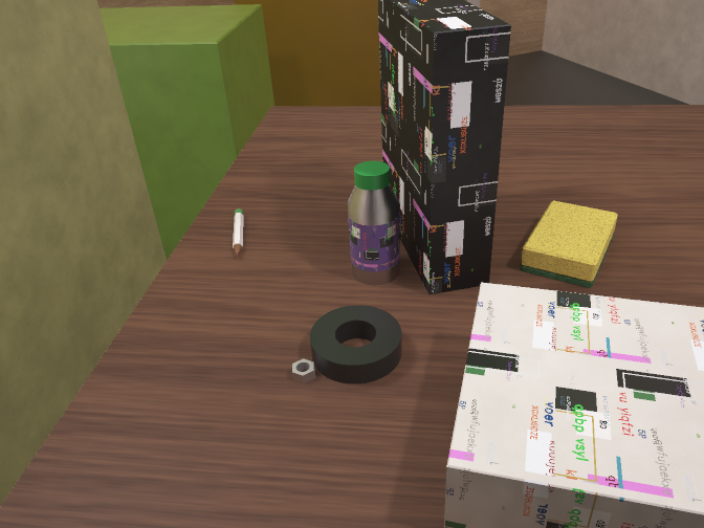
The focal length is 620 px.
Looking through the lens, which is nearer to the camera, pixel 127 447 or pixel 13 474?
pixel 127 447

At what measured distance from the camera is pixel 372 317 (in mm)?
490

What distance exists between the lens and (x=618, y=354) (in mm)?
380

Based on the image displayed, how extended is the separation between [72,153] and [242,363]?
1.808 ft

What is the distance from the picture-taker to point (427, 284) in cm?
54.0

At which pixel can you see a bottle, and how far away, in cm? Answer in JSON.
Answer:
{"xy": [374, 225], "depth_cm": 52.4}

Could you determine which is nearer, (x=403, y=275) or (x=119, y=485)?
(x=119, y=485)

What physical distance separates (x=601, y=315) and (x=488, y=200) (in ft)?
0.447

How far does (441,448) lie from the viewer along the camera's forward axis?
15.88 inches

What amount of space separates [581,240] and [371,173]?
0.204 m

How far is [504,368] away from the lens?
376 mm

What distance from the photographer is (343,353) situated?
457 mm

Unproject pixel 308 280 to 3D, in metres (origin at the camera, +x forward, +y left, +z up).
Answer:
(0.572, 0.040, -0.015)

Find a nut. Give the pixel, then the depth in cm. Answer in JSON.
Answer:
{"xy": [303, 367], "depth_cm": 47.0}

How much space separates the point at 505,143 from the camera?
0.807 meters

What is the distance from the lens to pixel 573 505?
0.310m

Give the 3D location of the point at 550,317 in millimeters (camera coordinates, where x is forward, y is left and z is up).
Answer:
(413, -134, -36)

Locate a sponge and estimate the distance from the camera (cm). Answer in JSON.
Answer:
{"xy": [569, 243], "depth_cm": 55.0}

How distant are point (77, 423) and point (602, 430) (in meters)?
0.349
